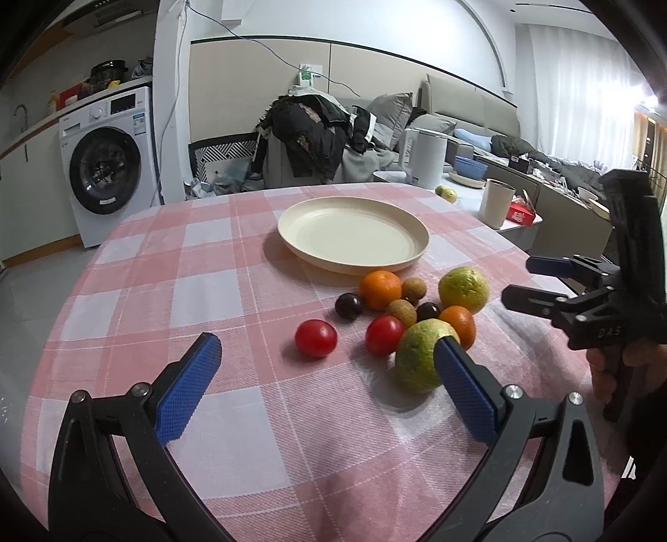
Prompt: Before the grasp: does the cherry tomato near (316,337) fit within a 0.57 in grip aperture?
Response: no

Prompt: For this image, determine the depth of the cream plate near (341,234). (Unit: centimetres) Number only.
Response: 36.2

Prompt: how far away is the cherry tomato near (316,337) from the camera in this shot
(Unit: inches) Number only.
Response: 7.5

